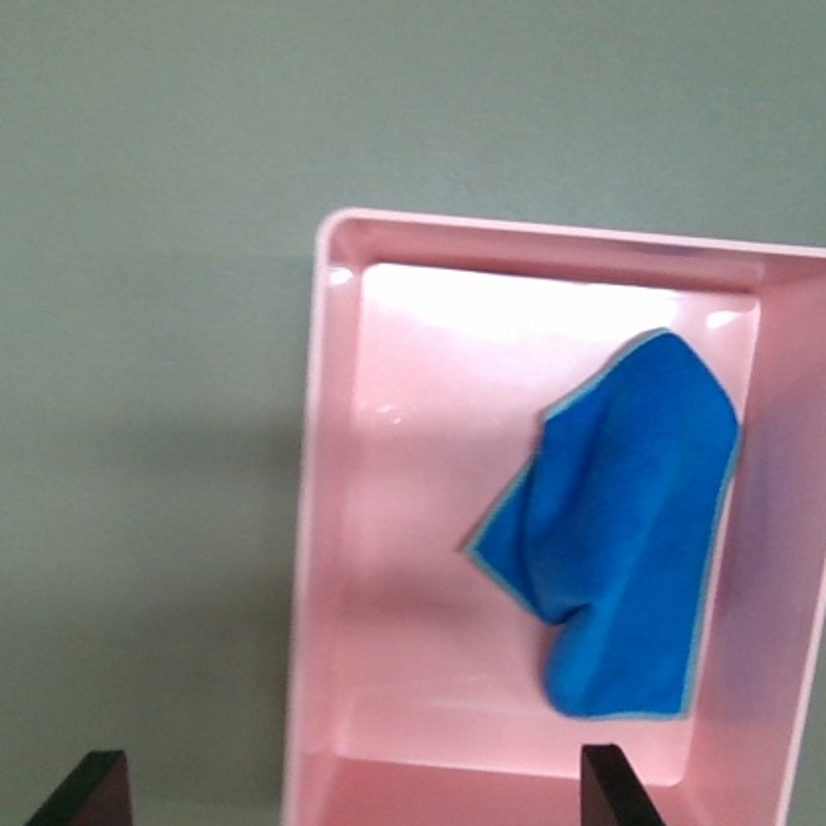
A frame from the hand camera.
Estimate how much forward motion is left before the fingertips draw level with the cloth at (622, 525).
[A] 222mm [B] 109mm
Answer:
A
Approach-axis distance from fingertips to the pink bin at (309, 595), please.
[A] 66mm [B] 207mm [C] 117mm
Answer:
B
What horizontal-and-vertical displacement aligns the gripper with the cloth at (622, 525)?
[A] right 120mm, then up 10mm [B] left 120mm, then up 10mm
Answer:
A
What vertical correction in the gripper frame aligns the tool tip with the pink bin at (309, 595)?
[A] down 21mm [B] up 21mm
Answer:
A
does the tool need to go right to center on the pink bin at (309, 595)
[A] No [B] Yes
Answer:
A
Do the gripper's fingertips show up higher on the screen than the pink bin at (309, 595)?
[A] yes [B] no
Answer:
B
